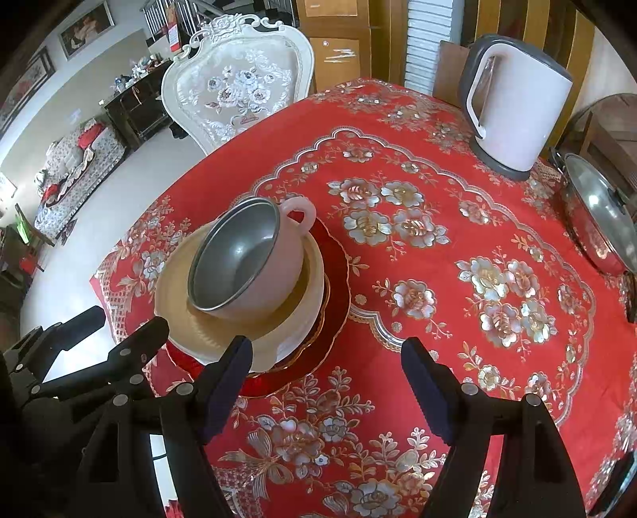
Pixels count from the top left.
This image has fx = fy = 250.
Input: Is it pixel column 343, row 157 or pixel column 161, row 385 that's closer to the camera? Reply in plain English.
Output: That would be pixel column 161, row 385.
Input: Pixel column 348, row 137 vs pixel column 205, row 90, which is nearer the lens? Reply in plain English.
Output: That would be pixel column 348, row 137.
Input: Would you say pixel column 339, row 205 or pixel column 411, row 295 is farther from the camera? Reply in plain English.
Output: Pixel column 339, row 205, by depth.
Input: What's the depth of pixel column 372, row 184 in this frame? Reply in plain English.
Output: That's 327 mm.
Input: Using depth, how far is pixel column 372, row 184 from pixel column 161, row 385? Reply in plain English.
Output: About 388 mm, straight-line.
